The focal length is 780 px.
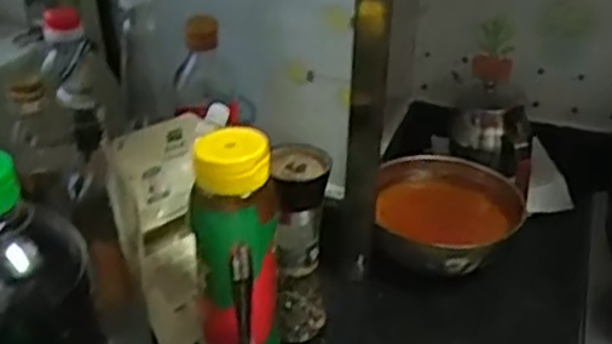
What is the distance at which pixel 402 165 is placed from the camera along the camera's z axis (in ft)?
2.942

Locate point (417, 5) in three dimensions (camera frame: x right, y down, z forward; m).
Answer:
(0.154, -0.229, 1.070)

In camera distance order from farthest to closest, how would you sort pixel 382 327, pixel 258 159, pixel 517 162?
pixel 517 162 > pixel 382 327 > pixel 258 159

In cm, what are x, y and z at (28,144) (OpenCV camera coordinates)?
(-24.3, -2.4, 69.9)

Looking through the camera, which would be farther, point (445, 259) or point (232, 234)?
point (445, 259)

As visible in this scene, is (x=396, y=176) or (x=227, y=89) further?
(x=396, y=176)

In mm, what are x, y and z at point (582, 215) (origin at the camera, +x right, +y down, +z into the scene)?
(324, 50, 907)

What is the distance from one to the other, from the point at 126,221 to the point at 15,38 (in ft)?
0.948

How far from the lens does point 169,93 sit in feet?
2.543

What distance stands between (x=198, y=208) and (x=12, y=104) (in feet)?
0.746

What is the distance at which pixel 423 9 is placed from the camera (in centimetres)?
107.3

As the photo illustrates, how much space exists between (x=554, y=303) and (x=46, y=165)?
1.689 ft

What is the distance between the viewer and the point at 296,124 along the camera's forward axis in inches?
33.49

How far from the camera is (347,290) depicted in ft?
2.591

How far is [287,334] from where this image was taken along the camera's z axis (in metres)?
0.728

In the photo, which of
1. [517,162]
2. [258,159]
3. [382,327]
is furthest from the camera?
[517,162]

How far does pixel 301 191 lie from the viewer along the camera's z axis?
0.654m

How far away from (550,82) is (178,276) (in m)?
0.573

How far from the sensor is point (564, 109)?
3.412 ft

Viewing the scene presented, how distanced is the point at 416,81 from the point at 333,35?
12.20 inches

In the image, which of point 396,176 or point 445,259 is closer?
point 445,259

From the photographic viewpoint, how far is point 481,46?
102.2 cm

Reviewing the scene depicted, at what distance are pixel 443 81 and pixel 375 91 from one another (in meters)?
0.317
